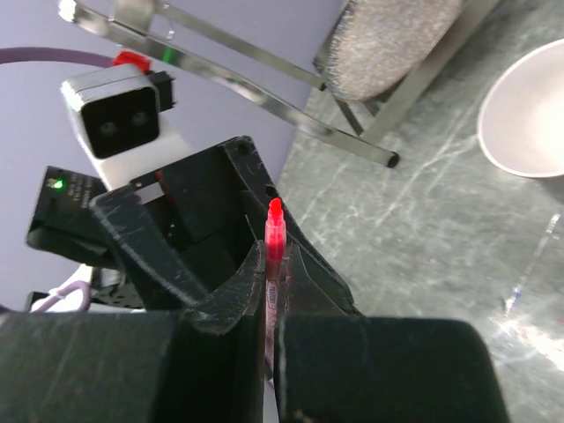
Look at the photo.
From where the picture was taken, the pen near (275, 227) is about 14.0 cm away.
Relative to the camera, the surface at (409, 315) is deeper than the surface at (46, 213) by 19.0 cm.
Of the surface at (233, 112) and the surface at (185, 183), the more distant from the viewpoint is the surface at (233, 112).
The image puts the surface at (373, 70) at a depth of 48.7 cm.
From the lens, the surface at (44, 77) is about 55.4 cm away.
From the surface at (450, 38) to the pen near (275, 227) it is 35.1 cm.
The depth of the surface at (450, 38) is 37.1 cm.
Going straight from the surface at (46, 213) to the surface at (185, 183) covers 10.4 cm.
